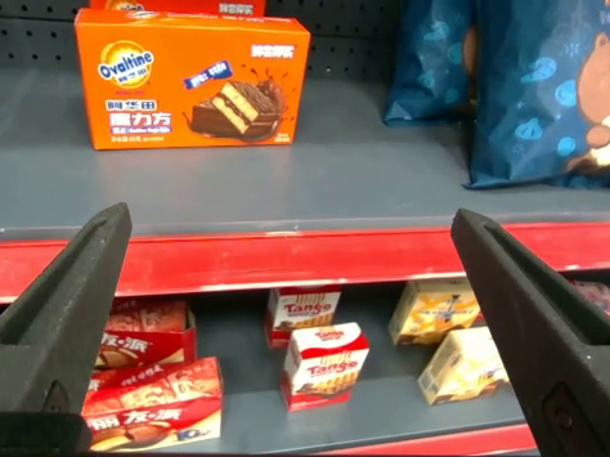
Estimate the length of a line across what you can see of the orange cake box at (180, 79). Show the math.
True size: about 17.2 cm
Endpoints: (83, 79), (303, 79)
Apparent size = 303 - 83 = 220 px
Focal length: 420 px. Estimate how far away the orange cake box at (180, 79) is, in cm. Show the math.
Depth = focal length * true size / apparent size = 420 * 17.2 / 220 = 32.8 cm
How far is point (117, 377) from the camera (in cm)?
48.9
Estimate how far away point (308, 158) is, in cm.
37.2
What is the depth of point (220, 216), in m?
0.296
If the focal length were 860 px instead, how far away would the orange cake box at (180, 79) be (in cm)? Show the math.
Depth = focal length * true size / apparent size = 860 * 17.2 / 220 = 67.2 cm
